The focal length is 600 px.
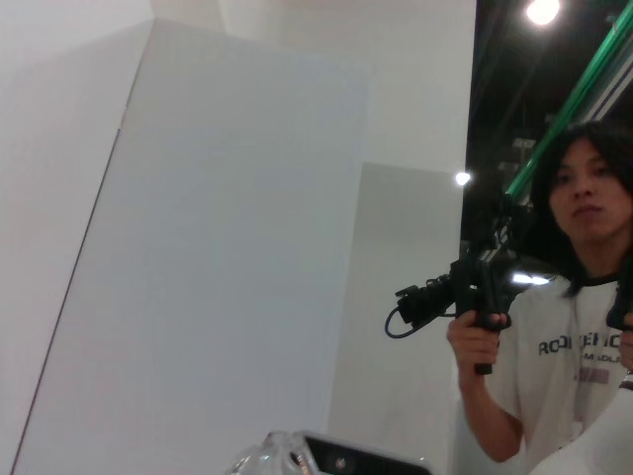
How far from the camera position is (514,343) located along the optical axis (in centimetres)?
108.3

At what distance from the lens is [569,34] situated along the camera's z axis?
3.826 meters

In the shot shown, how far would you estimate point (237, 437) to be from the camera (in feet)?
2.628

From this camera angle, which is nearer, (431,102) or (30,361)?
(30,361)

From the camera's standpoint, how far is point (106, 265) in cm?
86.6

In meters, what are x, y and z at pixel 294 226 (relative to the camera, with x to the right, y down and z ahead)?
(-0.024, -0.022, 0.918)

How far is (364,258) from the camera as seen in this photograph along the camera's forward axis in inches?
76.43

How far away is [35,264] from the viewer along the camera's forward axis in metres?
0.755

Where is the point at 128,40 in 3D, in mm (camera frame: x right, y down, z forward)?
(-279, -308, 932)

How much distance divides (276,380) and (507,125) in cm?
435.7

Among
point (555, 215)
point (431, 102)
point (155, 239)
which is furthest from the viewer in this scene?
point (431, 102)

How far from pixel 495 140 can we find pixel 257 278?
4434mm

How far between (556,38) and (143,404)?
3.857 metres

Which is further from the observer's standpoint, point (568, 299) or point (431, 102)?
point (431, 102)

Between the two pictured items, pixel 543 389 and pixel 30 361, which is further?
pixel 543 389

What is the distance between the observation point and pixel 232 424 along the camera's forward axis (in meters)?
0.806

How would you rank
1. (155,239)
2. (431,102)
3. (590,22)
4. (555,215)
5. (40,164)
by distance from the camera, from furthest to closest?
(590,22)
(431,102)
(555,215)
(155,239)
(40,164)

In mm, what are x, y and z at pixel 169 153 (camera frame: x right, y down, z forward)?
(-219, -135, 942)

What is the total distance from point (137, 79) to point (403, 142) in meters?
1.250

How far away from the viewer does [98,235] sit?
2.887ft

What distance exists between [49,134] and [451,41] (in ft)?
5.901

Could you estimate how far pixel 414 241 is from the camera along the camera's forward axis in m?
1.951

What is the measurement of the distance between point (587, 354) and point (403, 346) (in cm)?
89.1
